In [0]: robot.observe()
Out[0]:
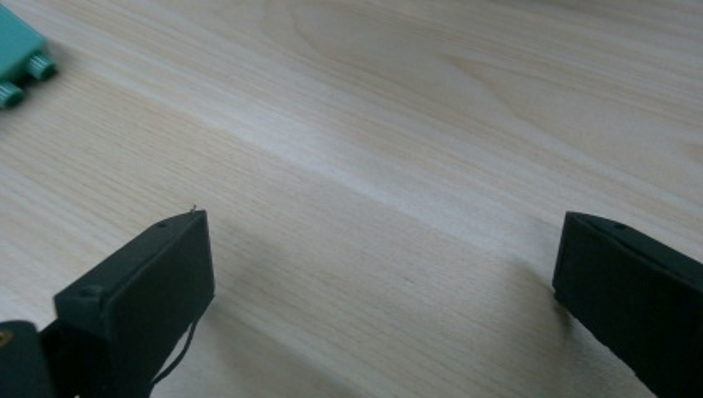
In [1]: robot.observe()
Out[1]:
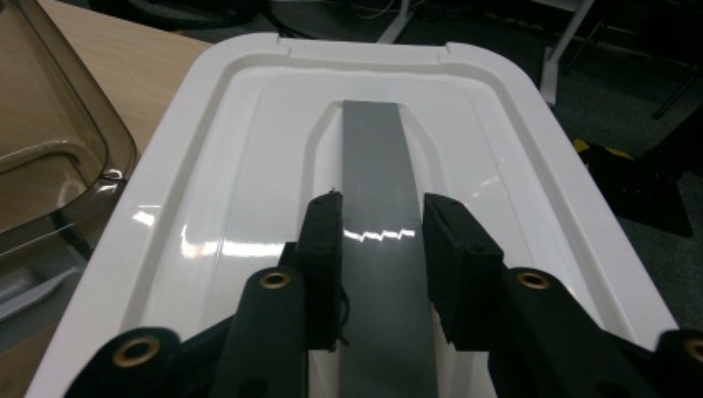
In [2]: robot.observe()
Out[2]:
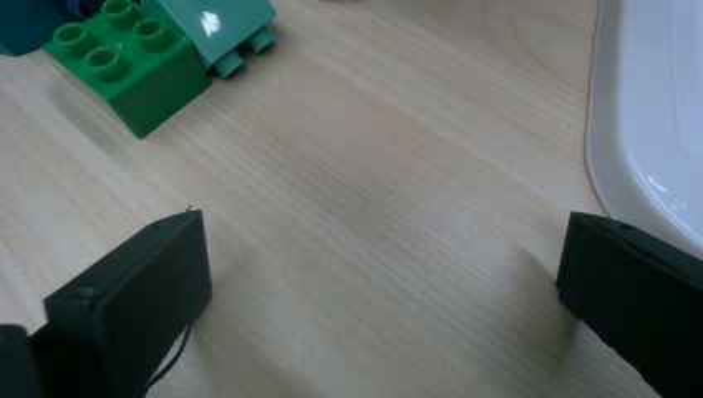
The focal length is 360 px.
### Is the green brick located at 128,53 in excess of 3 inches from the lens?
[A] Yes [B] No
A

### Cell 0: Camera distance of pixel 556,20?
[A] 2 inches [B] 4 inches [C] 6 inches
C

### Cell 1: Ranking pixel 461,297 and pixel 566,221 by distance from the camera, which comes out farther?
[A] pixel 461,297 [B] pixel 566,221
B

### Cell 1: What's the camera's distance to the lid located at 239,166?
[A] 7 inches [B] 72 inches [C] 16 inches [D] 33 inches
A

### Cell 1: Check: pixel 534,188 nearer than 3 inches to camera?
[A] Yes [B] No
B

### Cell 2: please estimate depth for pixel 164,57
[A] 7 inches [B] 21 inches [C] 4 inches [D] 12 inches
C

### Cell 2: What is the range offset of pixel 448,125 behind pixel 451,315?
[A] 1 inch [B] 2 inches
A

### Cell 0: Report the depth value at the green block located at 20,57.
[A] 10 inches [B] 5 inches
B

